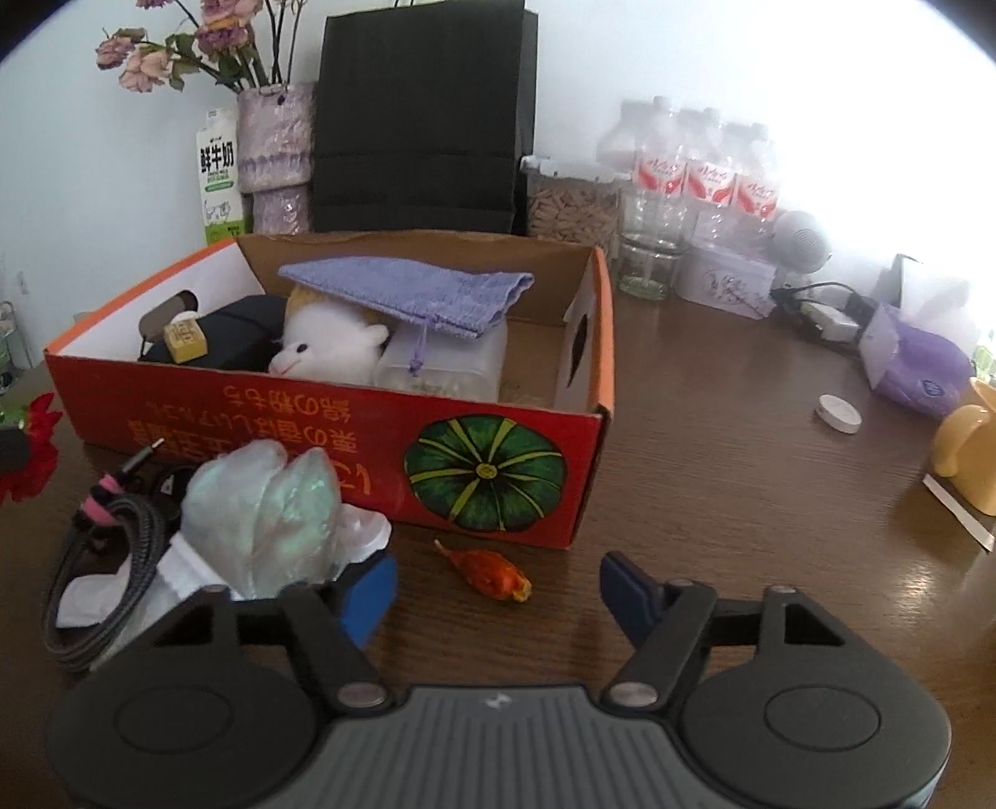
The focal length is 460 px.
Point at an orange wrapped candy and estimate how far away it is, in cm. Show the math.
Position in the image: (491, 571)
Endpoints: (469, 585), (495, 552)
Size in the image = √((495 − 469)² + (585 − 552)²) = 42 px
True size ≈ 1.6 cm
Distance = focal length × true size / size in the image = 460 × 1.6 / 42 = 17.5 cm
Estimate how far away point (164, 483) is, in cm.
19.2
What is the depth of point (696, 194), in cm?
44.5
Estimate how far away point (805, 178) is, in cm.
42.8
